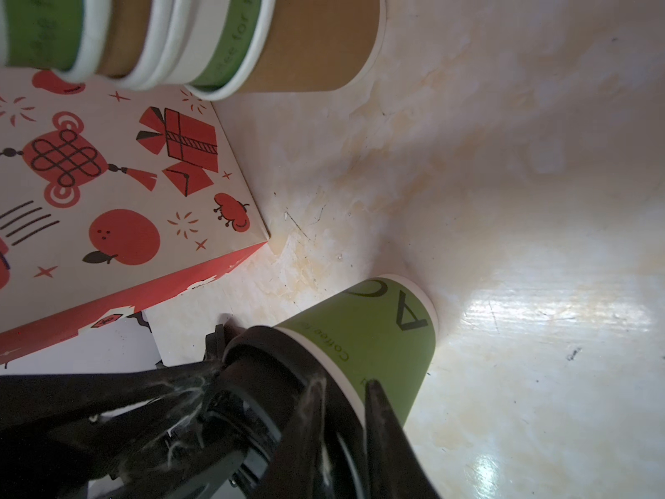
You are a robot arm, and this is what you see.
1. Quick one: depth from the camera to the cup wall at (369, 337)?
133 millimeters.
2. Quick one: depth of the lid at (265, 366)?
112 millimeters.
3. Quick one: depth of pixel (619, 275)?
119 millimeters.
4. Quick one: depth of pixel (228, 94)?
113 millimeters.
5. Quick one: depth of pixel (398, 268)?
192 millimeters.
